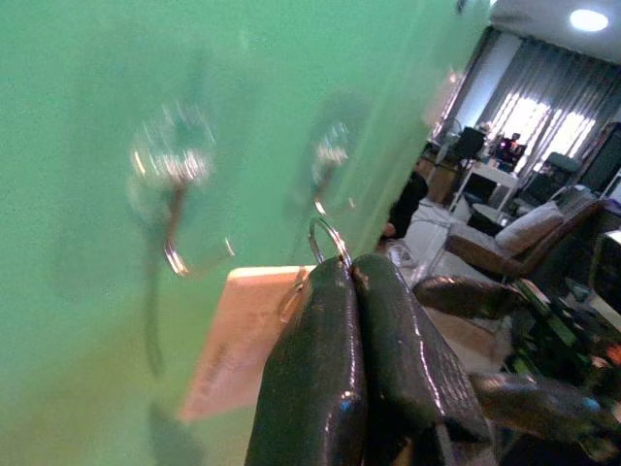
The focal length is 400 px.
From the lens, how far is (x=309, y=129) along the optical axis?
162 mm

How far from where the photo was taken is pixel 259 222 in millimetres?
164

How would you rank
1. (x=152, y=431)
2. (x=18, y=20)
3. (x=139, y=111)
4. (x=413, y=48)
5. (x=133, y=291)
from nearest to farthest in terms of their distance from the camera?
(x=18, y=20), (x=139, y=111), (x=133, y=291), (x=152, y=431), (x=413, y=48)

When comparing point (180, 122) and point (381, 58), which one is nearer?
point (180, 122)

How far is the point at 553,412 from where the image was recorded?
0.179m

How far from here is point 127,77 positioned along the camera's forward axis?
8.0 centimetres

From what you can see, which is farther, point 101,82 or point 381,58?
point 381,58

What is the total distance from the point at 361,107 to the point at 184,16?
0.127 metres

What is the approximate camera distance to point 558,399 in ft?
0.591

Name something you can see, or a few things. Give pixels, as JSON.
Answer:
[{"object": "key ring", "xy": [328, 241]}, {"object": "pale pink tag", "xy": [238, 337]}]

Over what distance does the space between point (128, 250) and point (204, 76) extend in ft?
0.168

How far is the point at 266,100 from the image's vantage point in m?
0.128

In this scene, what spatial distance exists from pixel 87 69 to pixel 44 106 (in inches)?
0.40

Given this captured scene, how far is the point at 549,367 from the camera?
232mm

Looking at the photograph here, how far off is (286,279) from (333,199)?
0.114 metres

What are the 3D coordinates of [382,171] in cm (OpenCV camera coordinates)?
(5.1, -4.6, 29.6)

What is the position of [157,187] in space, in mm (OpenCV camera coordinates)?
(-42, -12, 105)

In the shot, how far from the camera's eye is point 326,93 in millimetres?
161
